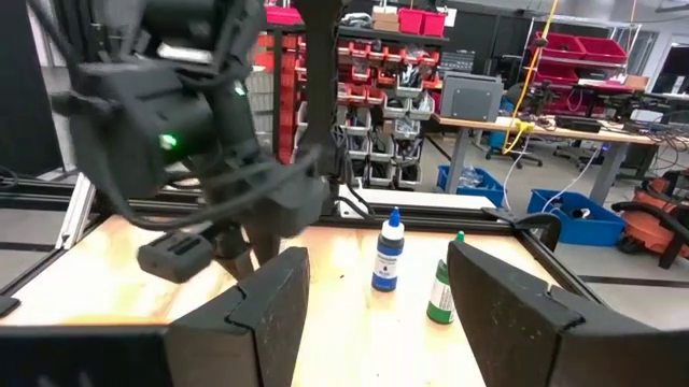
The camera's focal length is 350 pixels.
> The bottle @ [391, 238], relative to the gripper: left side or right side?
right
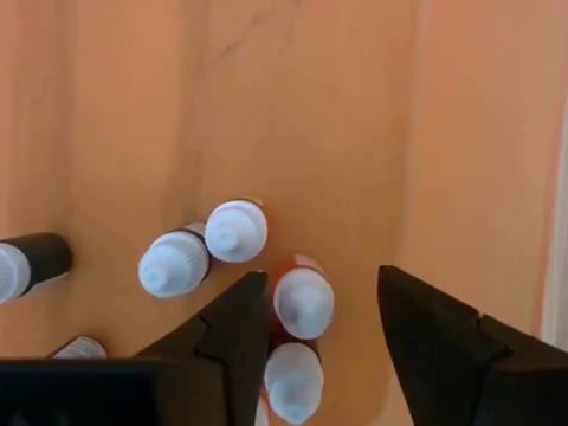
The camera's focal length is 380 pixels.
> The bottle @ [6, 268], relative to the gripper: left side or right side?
left
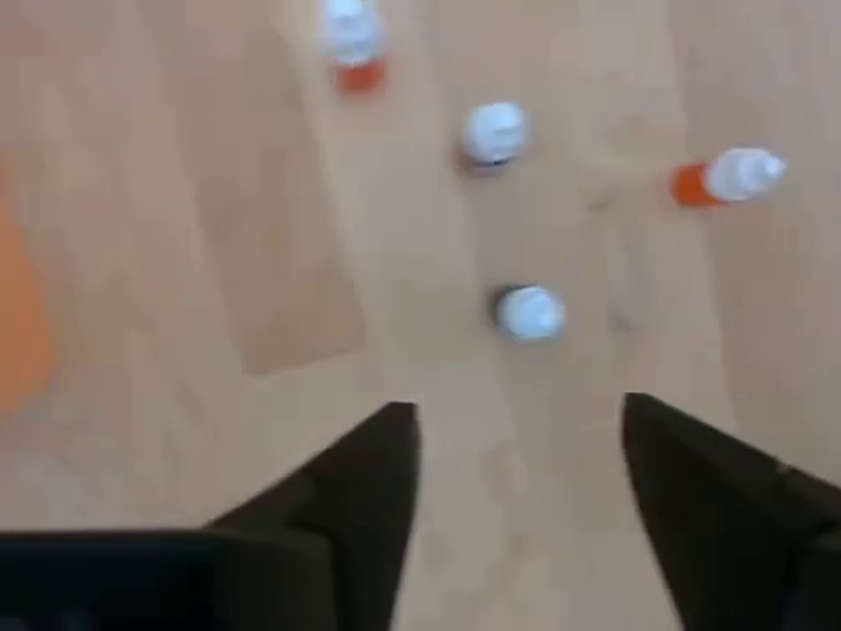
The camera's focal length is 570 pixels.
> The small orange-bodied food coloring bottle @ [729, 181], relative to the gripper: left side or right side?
right
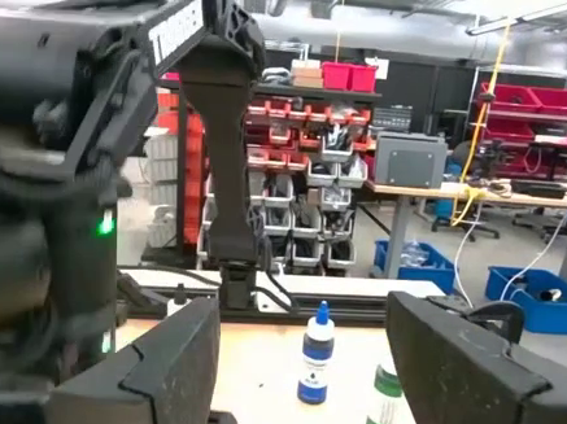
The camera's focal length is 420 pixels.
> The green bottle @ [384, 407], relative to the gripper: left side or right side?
right
